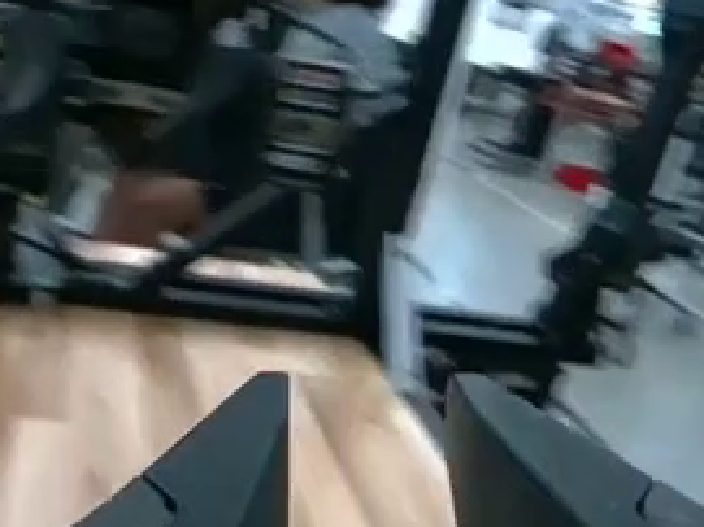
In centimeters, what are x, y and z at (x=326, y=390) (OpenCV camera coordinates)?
(-2.4, 11.1, 73.4)

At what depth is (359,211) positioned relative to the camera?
0.847 metres

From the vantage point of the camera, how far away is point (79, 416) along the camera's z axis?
58.9cm

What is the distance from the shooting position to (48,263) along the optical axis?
2.536 feet

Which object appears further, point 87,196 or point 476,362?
point 476,362

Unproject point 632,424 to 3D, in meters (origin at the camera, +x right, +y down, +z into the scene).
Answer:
(1.059, 0.612, 3.248)

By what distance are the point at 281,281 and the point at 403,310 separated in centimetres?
16.1

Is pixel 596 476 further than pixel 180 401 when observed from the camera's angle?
No

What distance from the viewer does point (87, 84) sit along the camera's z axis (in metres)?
0.385

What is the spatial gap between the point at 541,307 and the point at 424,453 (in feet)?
1.172

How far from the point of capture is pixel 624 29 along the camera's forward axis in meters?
5.389

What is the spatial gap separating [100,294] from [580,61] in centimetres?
518.6

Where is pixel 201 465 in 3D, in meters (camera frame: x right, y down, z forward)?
(-0.014, 0.018, 0.075)

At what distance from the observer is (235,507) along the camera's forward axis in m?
0.067

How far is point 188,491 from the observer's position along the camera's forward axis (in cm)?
7.0

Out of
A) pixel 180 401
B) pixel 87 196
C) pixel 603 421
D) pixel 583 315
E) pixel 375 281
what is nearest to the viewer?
pixel 180 401

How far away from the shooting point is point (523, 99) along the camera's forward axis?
5626 mm

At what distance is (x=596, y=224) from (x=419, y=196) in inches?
8.62

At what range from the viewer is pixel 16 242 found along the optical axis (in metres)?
0.751

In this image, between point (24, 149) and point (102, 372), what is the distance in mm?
200

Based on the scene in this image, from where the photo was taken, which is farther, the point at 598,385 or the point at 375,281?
the point at 598,385

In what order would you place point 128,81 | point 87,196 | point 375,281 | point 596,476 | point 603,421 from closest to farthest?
point 596,476 → point 128,81 → point 87,196 → point 375,281 → point 603,421

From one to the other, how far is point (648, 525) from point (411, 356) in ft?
2.391
